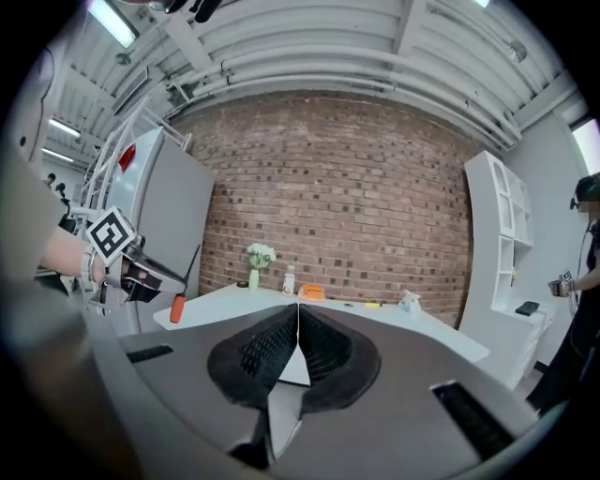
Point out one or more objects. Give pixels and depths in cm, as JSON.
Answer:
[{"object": "screwdriver", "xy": [178, 307], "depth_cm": 20.3}]

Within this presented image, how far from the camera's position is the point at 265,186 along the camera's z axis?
0.957 metres

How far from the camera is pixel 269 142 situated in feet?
3.224

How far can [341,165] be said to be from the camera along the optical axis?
2.965ft

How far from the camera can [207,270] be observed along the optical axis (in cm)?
96.7

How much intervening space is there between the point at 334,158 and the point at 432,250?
958 millimetres

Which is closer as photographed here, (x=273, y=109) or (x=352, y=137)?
(x=352, y=137)

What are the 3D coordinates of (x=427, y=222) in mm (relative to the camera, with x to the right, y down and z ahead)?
(902, -104, 803)

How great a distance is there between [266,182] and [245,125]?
0.669 meters

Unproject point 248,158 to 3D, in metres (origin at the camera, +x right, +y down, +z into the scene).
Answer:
(-0.402, -0.614, 0.993)

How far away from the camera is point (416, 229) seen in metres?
0.812

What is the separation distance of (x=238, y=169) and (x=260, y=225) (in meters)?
0.501

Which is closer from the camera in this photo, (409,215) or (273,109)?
(409,215)

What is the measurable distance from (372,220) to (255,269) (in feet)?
2.608

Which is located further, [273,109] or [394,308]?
[273,109]

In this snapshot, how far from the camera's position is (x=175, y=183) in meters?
0.602

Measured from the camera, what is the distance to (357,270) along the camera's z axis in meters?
0.844

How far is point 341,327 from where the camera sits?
71 millimetres
